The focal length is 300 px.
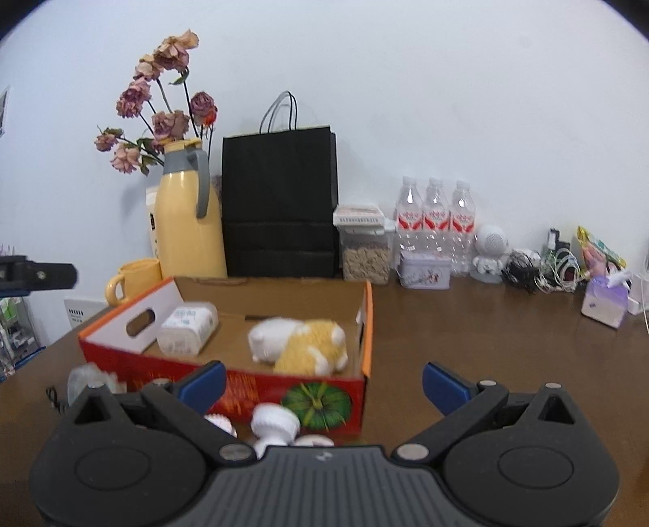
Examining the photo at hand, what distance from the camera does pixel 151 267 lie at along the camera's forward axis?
534 mm

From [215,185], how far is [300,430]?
0.579 metres

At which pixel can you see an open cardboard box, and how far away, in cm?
(367, 324), 30.0 cm

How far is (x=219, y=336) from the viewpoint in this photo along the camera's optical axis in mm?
423

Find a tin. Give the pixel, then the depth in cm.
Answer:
(424,273), 59.0 cm

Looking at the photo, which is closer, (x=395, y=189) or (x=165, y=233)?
(x=165, y=233)

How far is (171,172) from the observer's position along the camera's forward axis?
49.1cm

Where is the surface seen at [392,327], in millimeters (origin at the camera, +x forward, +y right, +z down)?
(450, 101, 53)

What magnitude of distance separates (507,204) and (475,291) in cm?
26.3

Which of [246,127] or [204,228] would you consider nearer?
[204,228]

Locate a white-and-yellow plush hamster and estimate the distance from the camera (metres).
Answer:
(300,345), 0.299 metres

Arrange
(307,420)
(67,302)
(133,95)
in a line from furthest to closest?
1. (67,302)
2. (133,95)
3. (307,420)

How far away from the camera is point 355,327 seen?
44.3 cm

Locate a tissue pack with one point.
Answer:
(604, 300)

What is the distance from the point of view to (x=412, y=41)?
519mm

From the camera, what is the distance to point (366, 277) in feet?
2.035

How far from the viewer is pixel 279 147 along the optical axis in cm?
57.6

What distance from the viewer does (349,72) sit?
1.896 feet

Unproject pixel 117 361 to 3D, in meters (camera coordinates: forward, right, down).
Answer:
(0.256, -0.219, 0.073)

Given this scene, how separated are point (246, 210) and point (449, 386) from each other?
2.013 feet

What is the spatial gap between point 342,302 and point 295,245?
239 mm

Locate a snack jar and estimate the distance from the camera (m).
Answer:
(365,251), 0.602 m
